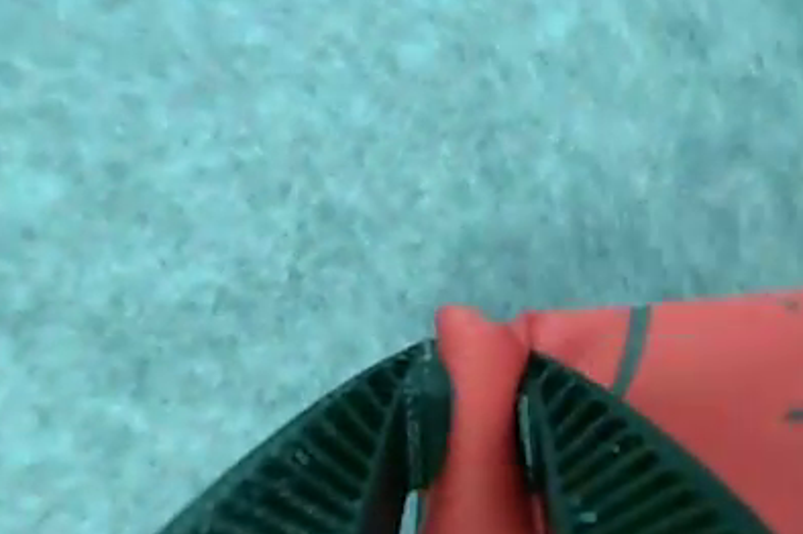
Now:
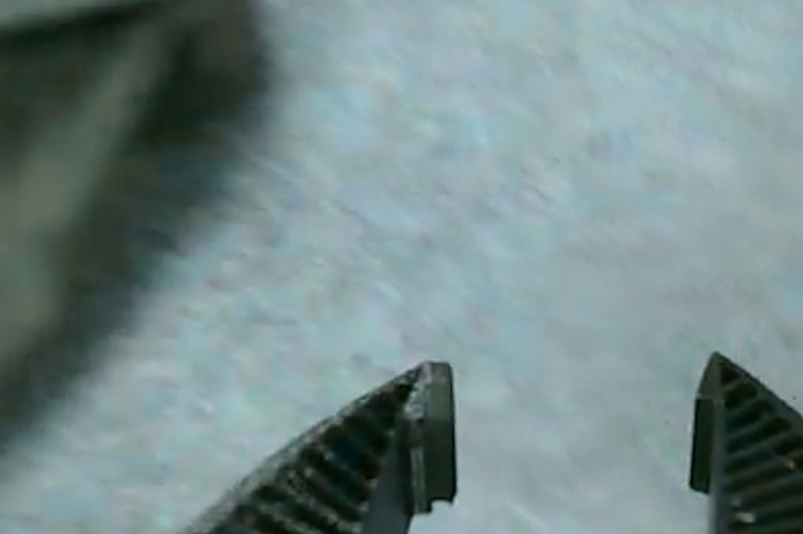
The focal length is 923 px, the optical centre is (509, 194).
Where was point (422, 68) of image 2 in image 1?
out of view
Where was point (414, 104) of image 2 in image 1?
out of view
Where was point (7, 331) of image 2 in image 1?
out of view
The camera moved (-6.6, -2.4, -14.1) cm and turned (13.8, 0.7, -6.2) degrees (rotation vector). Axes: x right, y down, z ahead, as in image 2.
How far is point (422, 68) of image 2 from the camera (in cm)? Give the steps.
Same point in image 1: out of view, so can't triangulate
Depth by eye ≈ 27.7 cm
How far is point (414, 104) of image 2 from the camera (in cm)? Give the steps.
Same point in image 1: out of view, so can't triangulate
Depth by eye ≈ 27.4 cm
